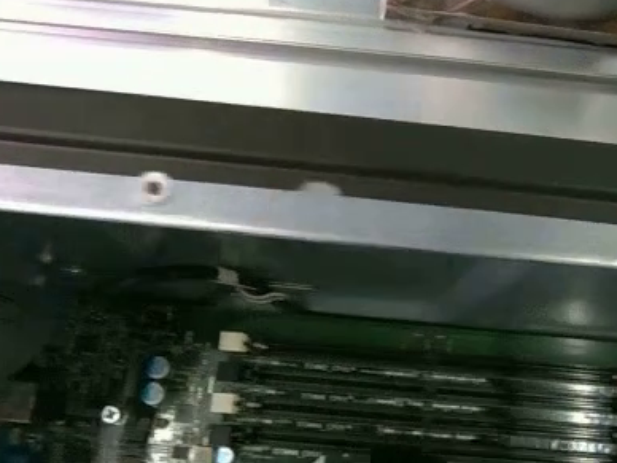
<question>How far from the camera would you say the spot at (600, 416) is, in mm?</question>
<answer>~220 millimetres.</answer>
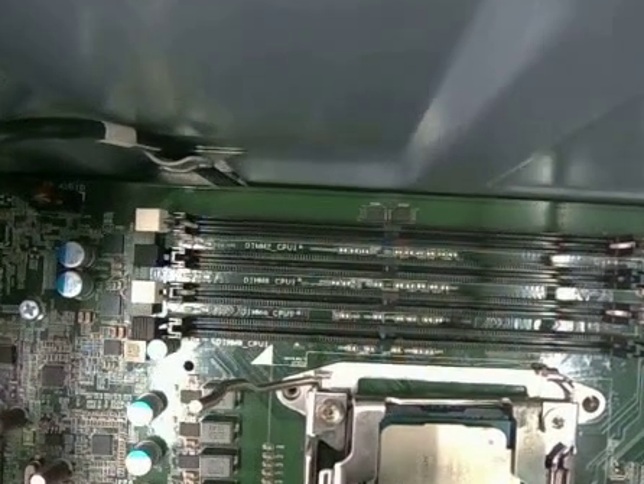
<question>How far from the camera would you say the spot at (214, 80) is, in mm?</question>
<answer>~105 millimetres.</answer>
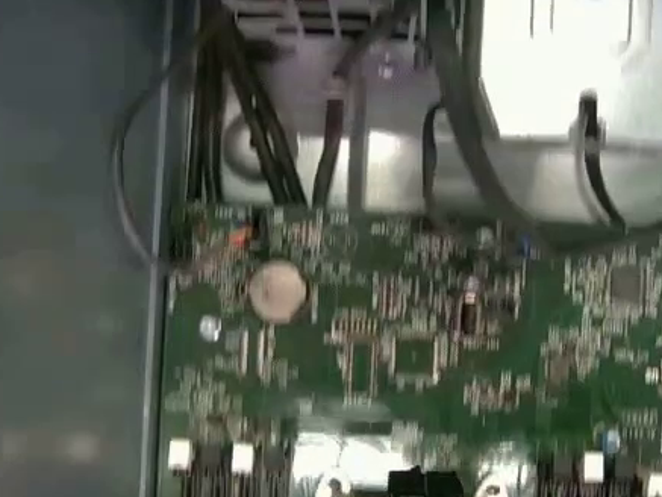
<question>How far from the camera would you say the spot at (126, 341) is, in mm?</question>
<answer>~194 millimetres.</answer>
